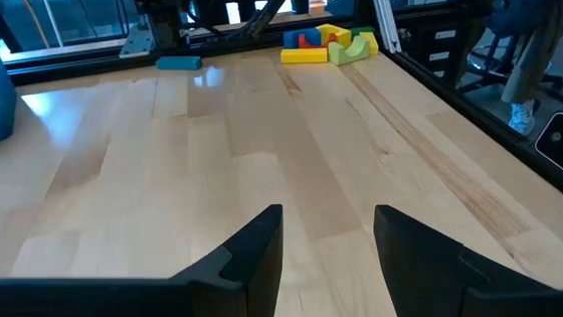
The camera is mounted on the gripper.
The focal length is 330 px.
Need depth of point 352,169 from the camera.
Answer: about 0.326m
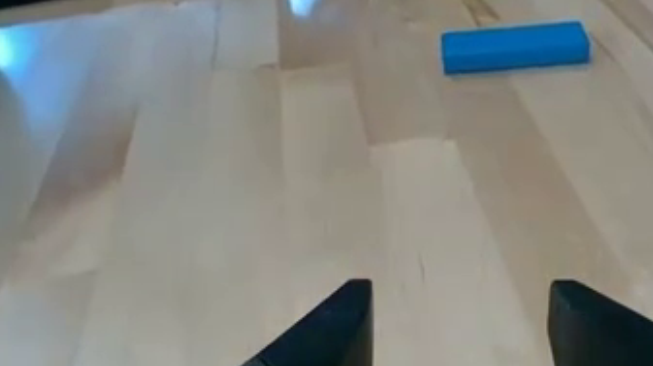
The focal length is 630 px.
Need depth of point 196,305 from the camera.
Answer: about 0.282m
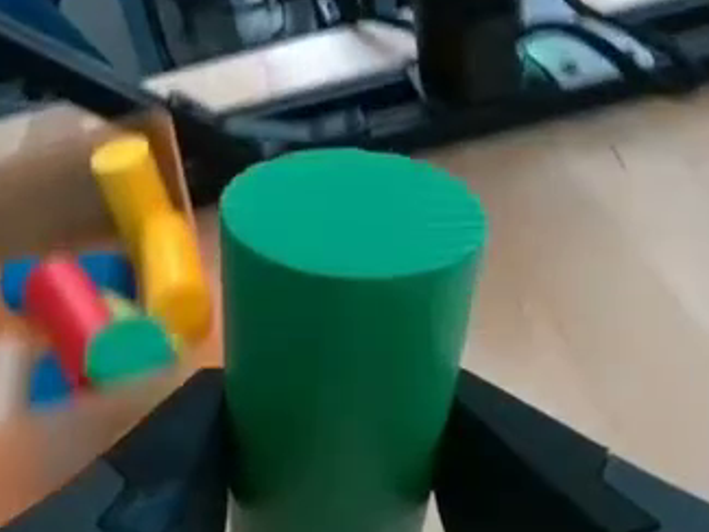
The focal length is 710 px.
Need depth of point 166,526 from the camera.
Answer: about 0.060m
